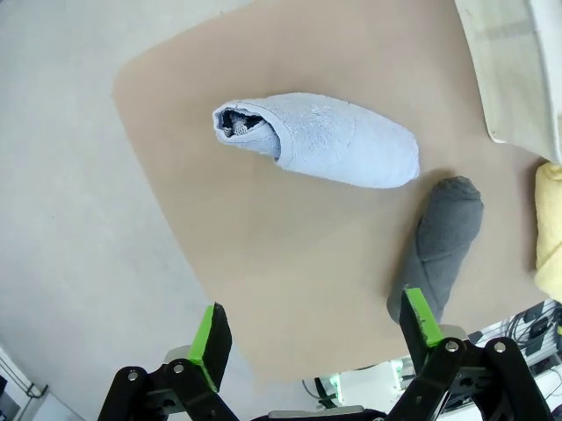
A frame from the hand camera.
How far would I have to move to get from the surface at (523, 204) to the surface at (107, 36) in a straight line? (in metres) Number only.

1.526

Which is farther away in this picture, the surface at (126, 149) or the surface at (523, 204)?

surface at (126, 149)

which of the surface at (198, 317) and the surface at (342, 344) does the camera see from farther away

surface at (198, 317)

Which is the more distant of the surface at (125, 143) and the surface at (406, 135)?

surface at (125, 143)

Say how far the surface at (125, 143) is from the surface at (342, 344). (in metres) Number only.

1.234

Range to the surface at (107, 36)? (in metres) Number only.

1.087

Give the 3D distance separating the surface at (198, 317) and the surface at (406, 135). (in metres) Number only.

1.605

